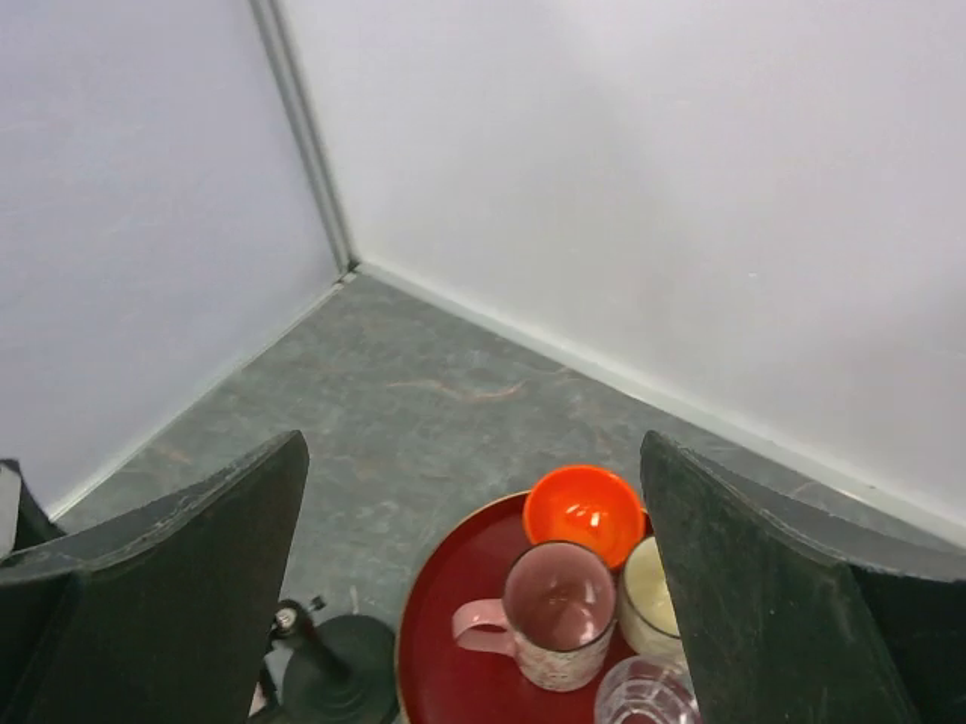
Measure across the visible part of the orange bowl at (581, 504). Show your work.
Physical size ≈ 10.9 cm
Opposite edges: (530, 494), (643, 529)
Size in pixels = √((643 − 530)² + (529 − 494)²) = 118 px
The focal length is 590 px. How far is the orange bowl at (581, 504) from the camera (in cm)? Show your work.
Distance from the camera = focal length × physical size ÷ size in pixels = 590 × 10.9 ÷ 118 = 54.5 cm
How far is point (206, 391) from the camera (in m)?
0.792
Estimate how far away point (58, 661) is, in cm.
6.2
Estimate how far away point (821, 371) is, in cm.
57.9
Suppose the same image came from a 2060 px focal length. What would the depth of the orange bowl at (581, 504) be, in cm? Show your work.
Distance from the camera = focal length × physical size ÷ size in pixels = 2060 × 10.9 ÷ 118 = 190.3 cm
